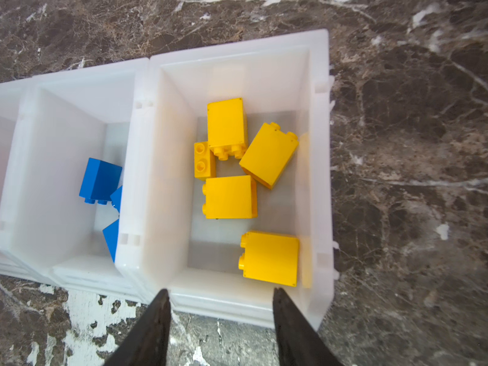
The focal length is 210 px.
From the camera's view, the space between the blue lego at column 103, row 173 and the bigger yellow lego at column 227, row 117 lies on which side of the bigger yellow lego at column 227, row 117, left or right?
Left

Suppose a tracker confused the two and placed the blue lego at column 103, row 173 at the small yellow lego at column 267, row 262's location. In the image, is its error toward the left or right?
Right

